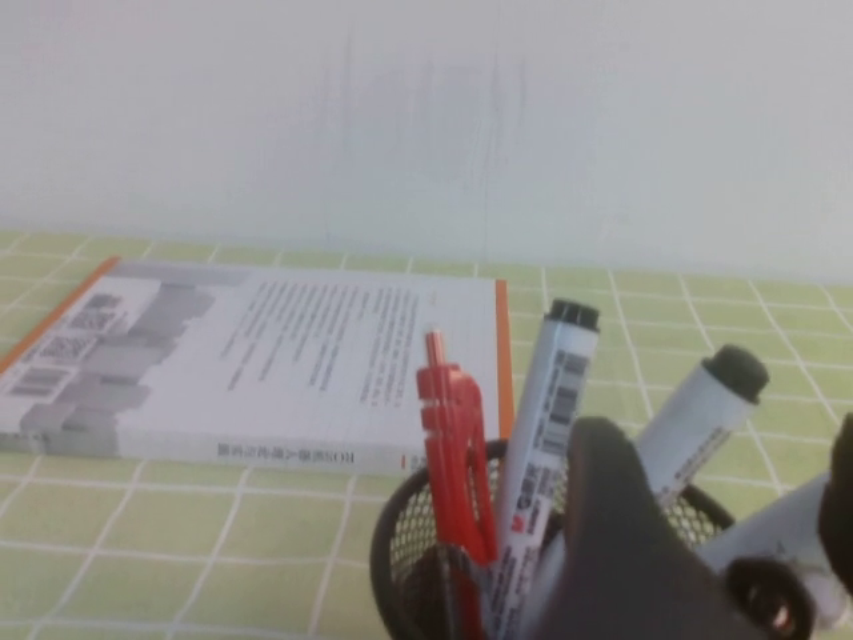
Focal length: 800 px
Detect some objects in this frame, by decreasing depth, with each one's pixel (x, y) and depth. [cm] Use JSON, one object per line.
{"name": "white book", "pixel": [316, 370], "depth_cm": 41.9}
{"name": "red pen", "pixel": [452, 408], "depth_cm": 20.1}
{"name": "black mesh pen holder", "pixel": [404, 564], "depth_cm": 19.9}

